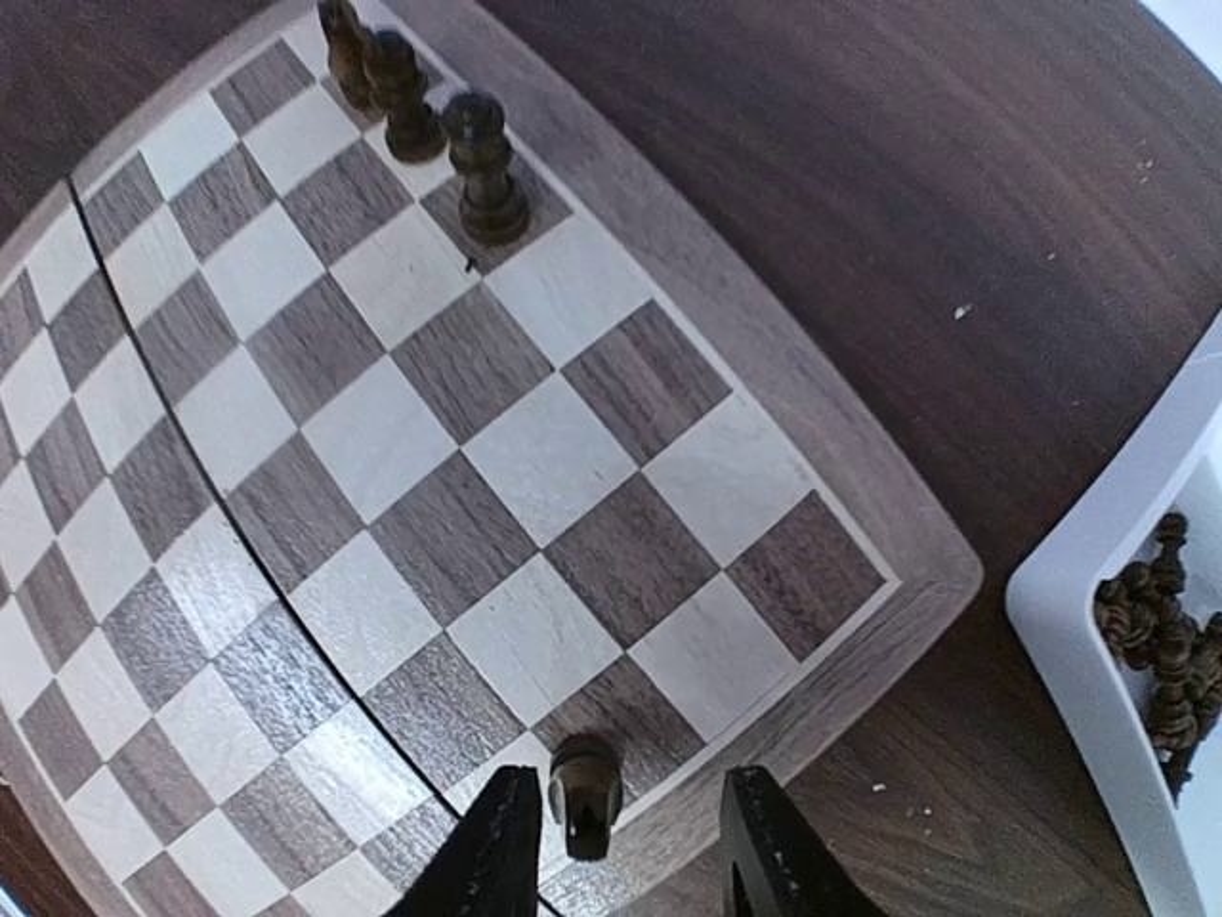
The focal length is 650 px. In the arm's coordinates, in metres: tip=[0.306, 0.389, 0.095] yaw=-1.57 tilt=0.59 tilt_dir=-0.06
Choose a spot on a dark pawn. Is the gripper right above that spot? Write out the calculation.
Dark pawn: at (493, 205)
Going straight down, the gripper lands at: (622, 726)
Gap right in the image: about -0.028 m
Gap up in the image: about 0.120 m
Image right, in the arm's axes = (cos(yaw), sin(yaw)) = (cos(-1.57), sin(-1.57)) = (0.001, -1.000)
Image up, in the arm's axes = (-sin(yaw), cos(yaw)) = (1.000, 0.001)
Move = gap right * image right + gap up * image up = -0.028 * (0.001, -1.000) + 0.120 * (1.000, 0.001) = (0.120, 0.028) m
Goal = tip + move = (0.306, 0.389) + (0.120, 0.028) = (0.426, 0.417) m
Length of the move = sqrt(0.120^2 + 0.028^2) = 0.123 m
Lined up (within 0.02 m)? 0.123 >= 0.02, so no
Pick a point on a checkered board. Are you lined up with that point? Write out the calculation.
Checkered board: at (384, 505)
Going straight down, the gripper lands at: (622, 726)
Gap right in the image: about -0.055 m
Gap up in the image: about 0.053 m
Image right, in the arm's axes = (cos(yaw), sin(yaw)) = (cos(-1.57), sin(-1.57)) = (0.001, -1.000)
Image up, in the arm's axes = (-sin(yaw), cos(yaw)) = (1.000, 0.001)
Move = gap right * image right + gap up * image up = -0.055 * (0.001, -1.000) + 0.053 * (1.000, 0.001) = (0.053, 0.055) m
Goal = tip + move = (0.306, 0.389) + (0.053, 0.055) = (0.359, 0.444) m
Length of the move = sqrt(0.053^2 + 0.055^2) = 0.076 m
Lined up (within 0.02 m)? 0.076 >= 0.02, so no
